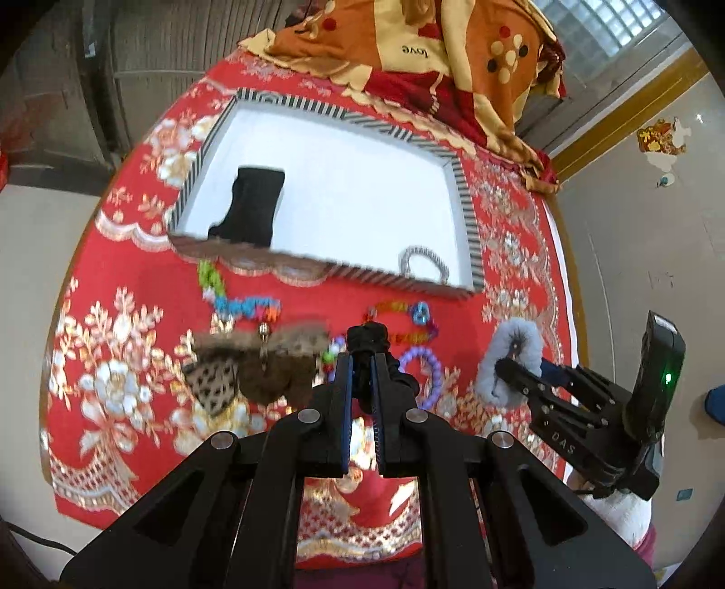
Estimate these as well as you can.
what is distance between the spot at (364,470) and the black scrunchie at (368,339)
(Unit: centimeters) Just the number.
16.3

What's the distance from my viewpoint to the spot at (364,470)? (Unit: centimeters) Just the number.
22.4

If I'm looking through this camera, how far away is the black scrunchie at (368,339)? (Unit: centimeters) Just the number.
14.1

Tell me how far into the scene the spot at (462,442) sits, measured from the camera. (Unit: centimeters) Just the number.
6.8

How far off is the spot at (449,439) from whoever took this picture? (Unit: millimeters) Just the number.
64

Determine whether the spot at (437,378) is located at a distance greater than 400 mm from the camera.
no

